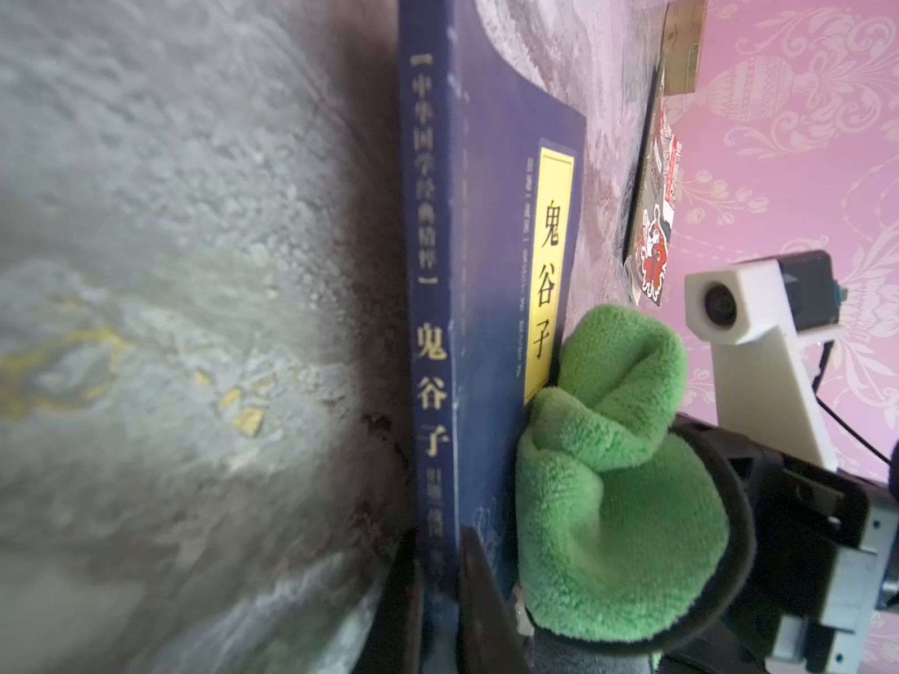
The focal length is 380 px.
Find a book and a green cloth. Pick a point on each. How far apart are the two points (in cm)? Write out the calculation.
Book: at (520, 172), depth ≈ 10.5 cm
Green cloth: at (621, 509), depth ≈ 13.3 cm
Gap in the image plane ≈ 10.9 cm
Depth gap = 13.3 − 10.5 = 2.8 cm
Total distance = √(gap in the image plane² + depth gap²) = √(10.9² + 2.8²) = 11.3 cm
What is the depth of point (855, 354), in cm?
51.2
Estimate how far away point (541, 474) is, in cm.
13.1
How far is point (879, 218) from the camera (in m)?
0.49
